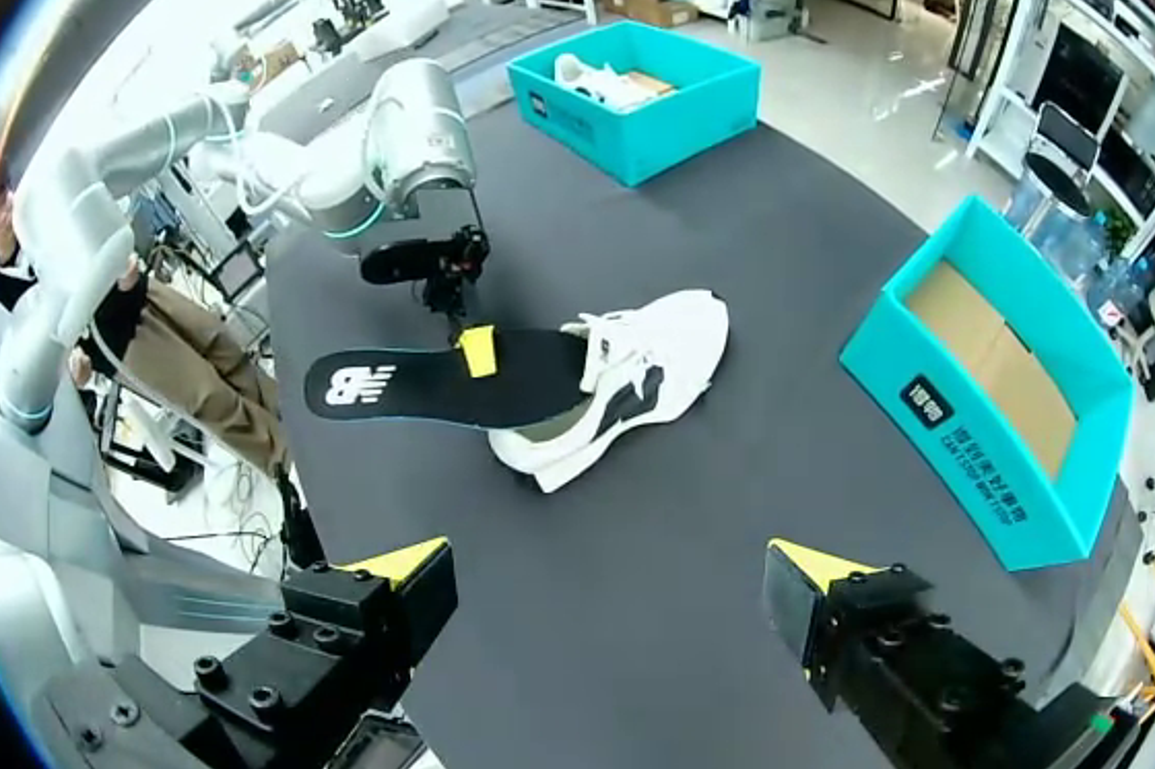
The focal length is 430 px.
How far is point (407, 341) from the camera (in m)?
0.560
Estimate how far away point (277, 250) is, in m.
0.741
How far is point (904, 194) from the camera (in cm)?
156.2
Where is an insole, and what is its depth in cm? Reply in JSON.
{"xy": [353, 386], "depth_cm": 30.4}
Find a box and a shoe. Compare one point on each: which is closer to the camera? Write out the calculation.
Box: pixel (710, 108), depth ≈ 57.1 cm
Shoe: pixel (654, 355), depth ≈ 42.0 cm
Compare the depths: 42.0 < 57.1
Closer: shoe
